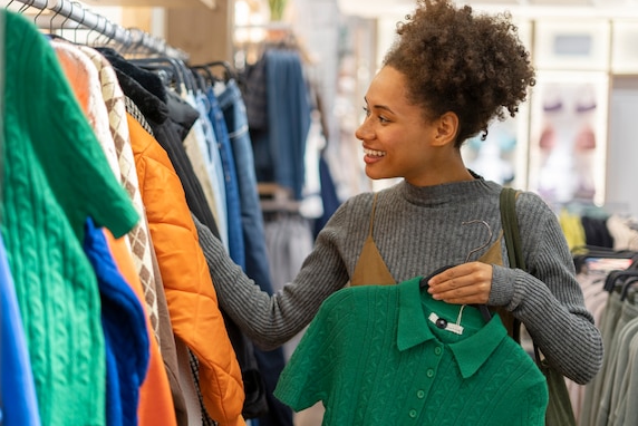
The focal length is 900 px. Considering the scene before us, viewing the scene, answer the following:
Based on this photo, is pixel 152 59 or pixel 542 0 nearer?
pixel 152 59

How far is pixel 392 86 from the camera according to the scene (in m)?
1.83

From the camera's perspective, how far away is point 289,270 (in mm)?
4233

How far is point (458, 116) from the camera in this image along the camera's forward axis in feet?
6.04

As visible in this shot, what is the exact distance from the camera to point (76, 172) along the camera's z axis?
3.43 feet

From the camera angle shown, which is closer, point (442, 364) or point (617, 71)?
point (442, 364)

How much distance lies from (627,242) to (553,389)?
2025 mm

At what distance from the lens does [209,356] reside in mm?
1639

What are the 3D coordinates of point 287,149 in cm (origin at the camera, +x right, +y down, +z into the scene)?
(-15, -30, 426)

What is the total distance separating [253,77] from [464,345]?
9.52ft

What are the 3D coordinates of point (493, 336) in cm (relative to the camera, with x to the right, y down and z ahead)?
(32, 23, 167)

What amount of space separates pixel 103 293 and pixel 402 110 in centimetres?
85

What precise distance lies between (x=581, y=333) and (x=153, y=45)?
1.37 metres

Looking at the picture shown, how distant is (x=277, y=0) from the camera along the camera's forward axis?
5381 millimetres

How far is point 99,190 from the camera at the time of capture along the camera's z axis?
106 centimetres

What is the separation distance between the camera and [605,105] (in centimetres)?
730

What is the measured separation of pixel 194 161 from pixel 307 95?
2245 millimetres

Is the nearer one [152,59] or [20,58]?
[20,58]

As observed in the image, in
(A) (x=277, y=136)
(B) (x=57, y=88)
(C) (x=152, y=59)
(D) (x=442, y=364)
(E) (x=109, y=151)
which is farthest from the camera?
(A) (x=277, y=136)

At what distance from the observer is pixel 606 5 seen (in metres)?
7.06

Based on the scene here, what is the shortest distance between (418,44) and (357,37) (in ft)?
19.6

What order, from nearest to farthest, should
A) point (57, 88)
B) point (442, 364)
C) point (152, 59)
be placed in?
point (57, 88), point (442, 364), point (152, 59)

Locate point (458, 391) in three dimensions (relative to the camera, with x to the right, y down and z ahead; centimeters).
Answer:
(26, 33, 168)
